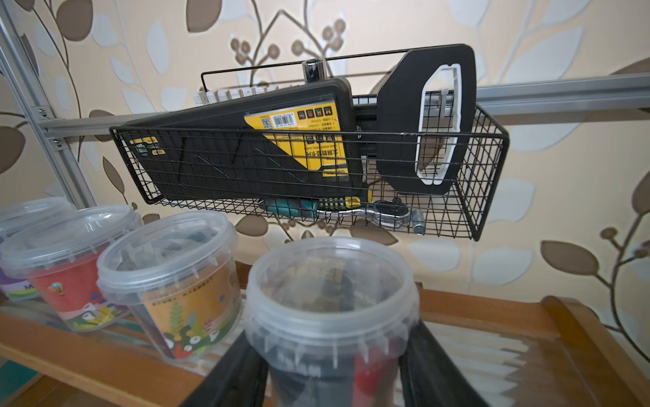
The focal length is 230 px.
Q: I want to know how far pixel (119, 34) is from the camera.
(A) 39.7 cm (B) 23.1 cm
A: A
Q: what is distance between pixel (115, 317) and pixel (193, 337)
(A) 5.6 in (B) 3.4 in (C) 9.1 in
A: B
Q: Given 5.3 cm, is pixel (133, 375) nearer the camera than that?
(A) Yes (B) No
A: B
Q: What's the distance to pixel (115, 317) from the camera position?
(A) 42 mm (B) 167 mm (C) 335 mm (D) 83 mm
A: B
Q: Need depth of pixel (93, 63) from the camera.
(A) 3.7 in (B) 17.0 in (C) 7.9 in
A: B
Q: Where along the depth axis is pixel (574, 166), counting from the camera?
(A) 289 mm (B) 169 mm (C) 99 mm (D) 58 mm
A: A
